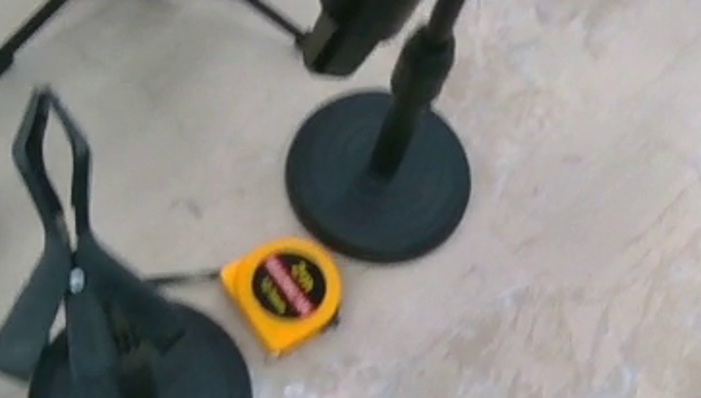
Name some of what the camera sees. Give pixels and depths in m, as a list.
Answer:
- orange tape measure (282, 292): 0.448 m

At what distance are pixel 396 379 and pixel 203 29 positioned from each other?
0.808 feet

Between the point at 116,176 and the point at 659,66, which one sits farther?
the point at 659,66

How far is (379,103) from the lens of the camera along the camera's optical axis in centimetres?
51.3

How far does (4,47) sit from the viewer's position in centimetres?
49.3

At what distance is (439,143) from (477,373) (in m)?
0.139

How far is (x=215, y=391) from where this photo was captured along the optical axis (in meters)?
0.426

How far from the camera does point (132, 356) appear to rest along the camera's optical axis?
244mm

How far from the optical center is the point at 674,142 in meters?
0.551

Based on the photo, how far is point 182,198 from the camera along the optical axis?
1.593ft

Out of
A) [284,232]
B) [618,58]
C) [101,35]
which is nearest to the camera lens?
[284,232]

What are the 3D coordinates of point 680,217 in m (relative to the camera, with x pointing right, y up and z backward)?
(0.216, -0.011, -0.526)

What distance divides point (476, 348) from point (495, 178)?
0.112 meters

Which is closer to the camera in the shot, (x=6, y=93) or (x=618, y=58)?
(x=6, y=93)

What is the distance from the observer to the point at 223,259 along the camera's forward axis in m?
0.473

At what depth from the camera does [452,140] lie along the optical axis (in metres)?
0.509

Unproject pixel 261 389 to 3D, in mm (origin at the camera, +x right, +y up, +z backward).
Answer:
(-47, -102, -444)

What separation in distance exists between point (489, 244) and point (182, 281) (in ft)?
0.591
